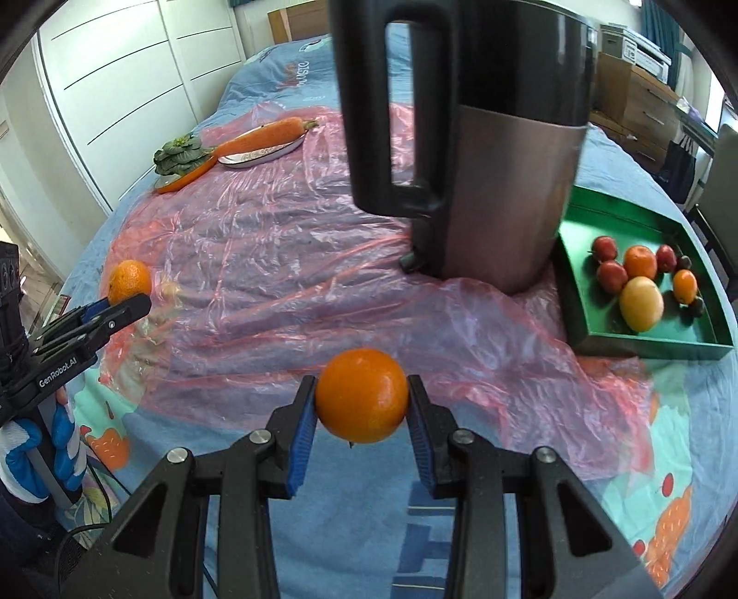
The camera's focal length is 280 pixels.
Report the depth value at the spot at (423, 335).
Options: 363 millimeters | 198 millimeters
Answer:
198 millimeters
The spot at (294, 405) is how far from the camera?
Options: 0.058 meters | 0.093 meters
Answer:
0.093 meters
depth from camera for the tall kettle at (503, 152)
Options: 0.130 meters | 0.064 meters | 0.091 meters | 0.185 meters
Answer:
0.130 meters
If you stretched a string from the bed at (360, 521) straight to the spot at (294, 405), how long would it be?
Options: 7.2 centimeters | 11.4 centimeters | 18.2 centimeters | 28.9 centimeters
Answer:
11.4 centimeters
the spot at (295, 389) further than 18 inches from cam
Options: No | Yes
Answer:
No
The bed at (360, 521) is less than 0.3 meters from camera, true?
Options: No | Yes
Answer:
Yes
